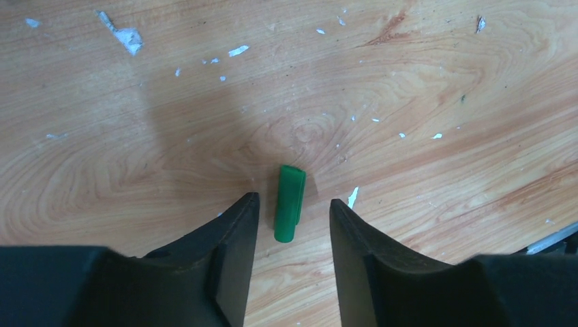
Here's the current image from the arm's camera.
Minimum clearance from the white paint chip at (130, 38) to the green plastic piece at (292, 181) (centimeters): 7.8 cm
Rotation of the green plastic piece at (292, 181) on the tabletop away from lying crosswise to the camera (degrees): 84 degrees
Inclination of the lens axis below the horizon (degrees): 62 degrees
